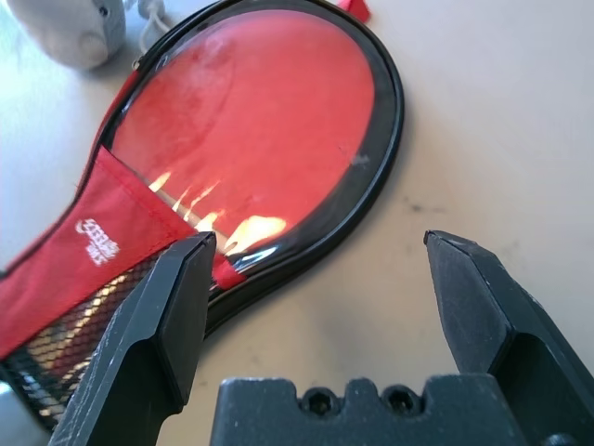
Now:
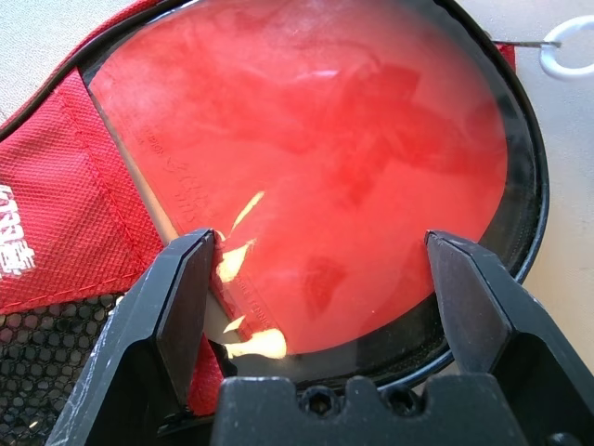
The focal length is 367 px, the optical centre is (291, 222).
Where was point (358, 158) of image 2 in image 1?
[276, 134]
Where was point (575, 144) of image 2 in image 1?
[420, 63]
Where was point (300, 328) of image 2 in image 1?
[271, 239]
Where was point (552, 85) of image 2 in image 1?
[394, 32]
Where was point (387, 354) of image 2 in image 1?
[323, 233]
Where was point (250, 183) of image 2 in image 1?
[219, 175]
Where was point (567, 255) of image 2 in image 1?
[431, 135]
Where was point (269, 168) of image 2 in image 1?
[227, 162]
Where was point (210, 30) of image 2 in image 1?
[168, 101]
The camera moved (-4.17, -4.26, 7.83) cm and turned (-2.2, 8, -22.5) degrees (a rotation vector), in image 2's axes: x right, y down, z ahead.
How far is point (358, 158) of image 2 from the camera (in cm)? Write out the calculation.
In image 1: (276, 134)
Lens distortion: small
Corrected for the turn = (276, 134) rotated by (2.2, -8, 22.5) degrees = (264, 109)
Shift in x = 264 - 358 = -94 px
Pixels from centre = 264 - 291 = -27 px
Depth = (focal length * move right - pixels from centre * move ahead) / shift = (367 * (-4.17) - (-27) * 7.83) / (-94) = (-1530.39 - (-211.41)) / (-94) = -1318.98 / (-94) = 14.0 cm
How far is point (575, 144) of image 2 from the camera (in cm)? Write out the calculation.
In image 1: (420, 63)
Lens distortion: small
Corrected for the turn = (420, 63) rotated by (2.2, -8, 22.5) degrees = (418, 105)
Shift in x = 418 - 575 = -157 px
Pixels from centre = 418 - 291 = 127 px
Depth = (focal length * move right - pixels from centre * move ahead) / shift = (367 * (-4.17) - 127 * 7.83) / (-157) = (-1530.39 - 994.41) / (-157) = -2524.8 / (-157) = 16.1 cm
